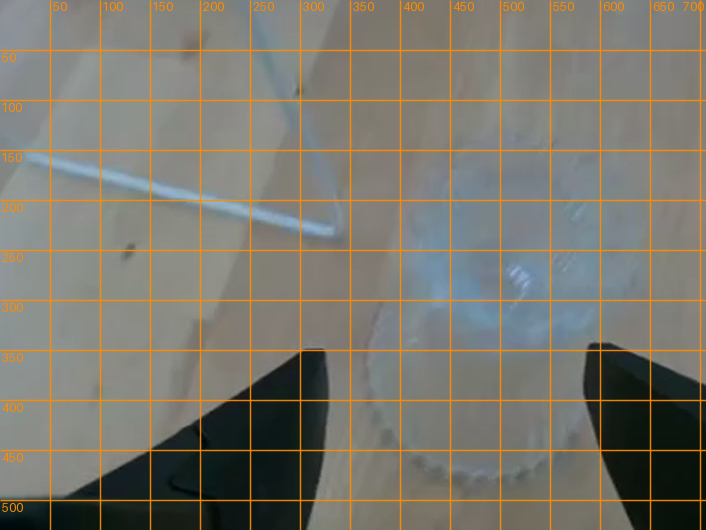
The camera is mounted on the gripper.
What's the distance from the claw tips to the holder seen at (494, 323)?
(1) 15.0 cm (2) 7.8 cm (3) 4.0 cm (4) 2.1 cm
2
